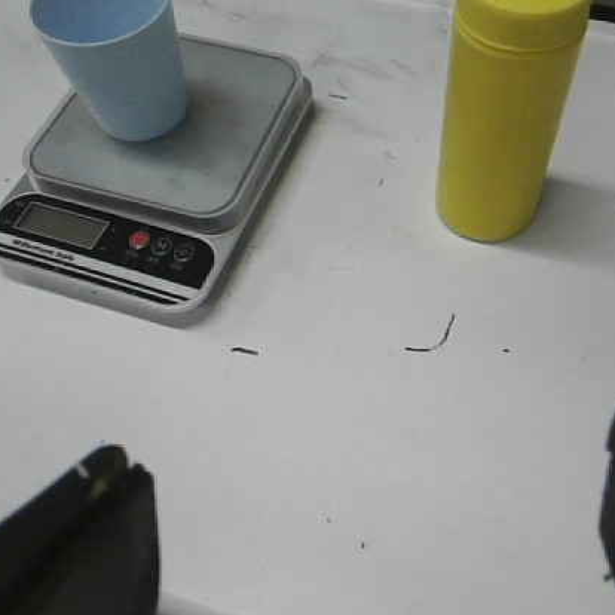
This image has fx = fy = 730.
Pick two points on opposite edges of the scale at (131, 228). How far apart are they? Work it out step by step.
Physical size ≈ 15.0 cm
Edge pixels: (51, 115), (250, 222)
Size in the image = sqrt((250 - 51)^2 + (222 - 115)^2) = 226 px
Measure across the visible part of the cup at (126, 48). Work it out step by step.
Physical size ≈ 6.3 cm
Edge pixels: (60, 65), (175, 36)
Size in the image = sqrt((175 - 60)^2 + (65 - 36)^2) = 119 px
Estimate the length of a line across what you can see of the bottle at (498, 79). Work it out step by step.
Physical size ≈ 6.0 cm
Edge pixels: (450, 62), (564, 102)
Size in the image = sqrt((564 - 450)^2 + (102 - 62)^2) = 121 px
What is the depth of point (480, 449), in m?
0.383
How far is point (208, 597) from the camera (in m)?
0.345
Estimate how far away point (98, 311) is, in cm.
43.3
